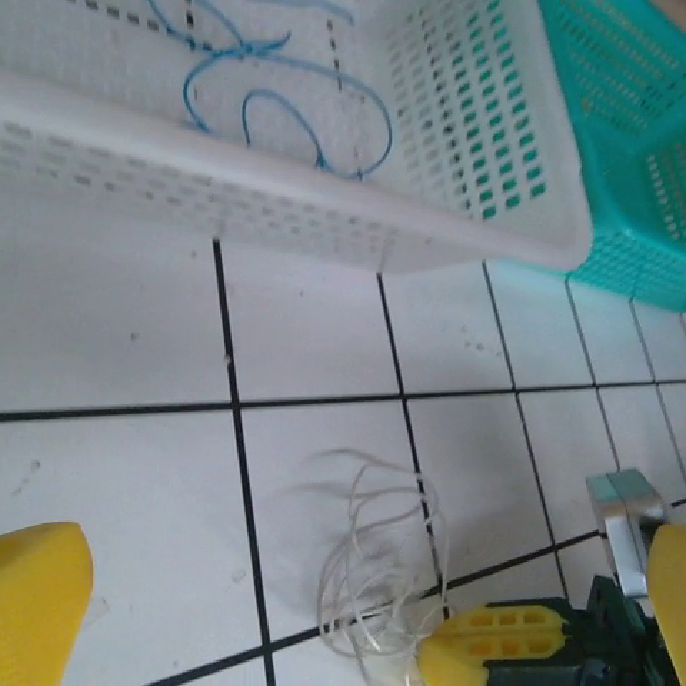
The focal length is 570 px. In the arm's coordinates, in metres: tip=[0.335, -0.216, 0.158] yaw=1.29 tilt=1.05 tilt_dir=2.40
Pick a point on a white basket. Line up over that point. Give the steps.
White basket: pixel (55, 93)
Going straight down, the gripper lands at: (112, 577)
Offset right in the image ≈ -0.061 m
Offset up in the image ≈ 0.100 m
Image right, in the arm's axes = (cos(yaw), sin(yaw)) = (cos(1.29), sin(1.29)) = (0.277, 0.961)
Image up, in the arm's axes = (-sin(yaw), cos(yaw)) = (-0.961, 0.277)
Move = offset right × image right + offset up × image up = -0.061 × (0.277, 0.961) + 0.100 × (-0.961, 0.277) = (-0.113, -0.031) m
Target = tip + move = (0.335, -0.216) + (-0.113, -0.031) = (0.222, -0.247) m
Length of the move = √((-0.113)² + (-0.031)²) = 0.117 m
Lined up before the move (within 0.02 m)? 0.117 ≥ 0.02, so no
